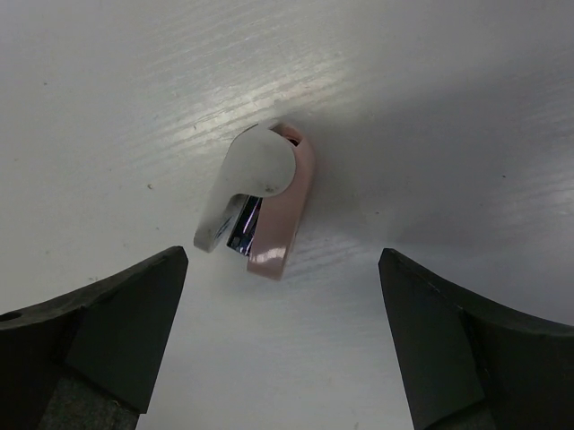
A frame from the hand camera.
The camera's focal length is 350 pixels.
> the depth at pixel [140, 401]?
109 millimeters
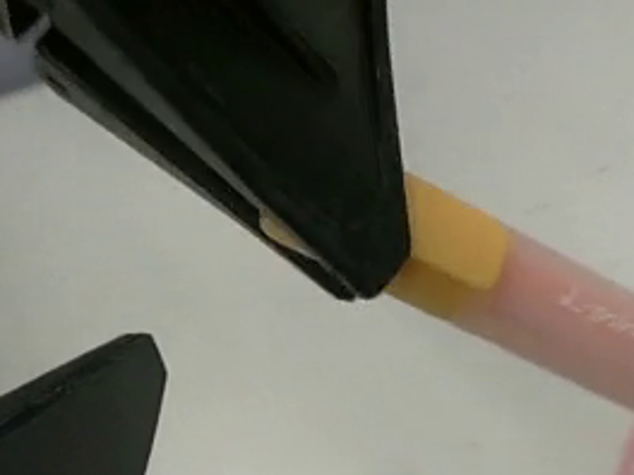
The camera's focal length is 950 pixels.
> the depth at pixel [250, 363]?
524 millimeters
